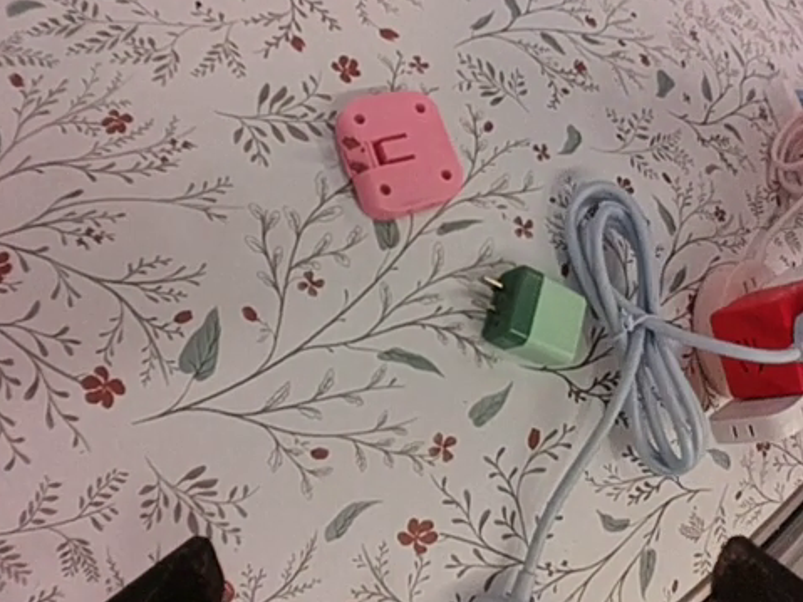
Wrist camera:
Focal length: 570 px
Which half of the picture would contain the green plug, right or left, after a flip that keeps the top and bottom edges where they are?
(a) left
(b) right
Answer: (a)
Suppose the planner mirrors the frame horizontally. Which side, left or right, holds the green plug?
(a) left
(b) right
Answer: (a)
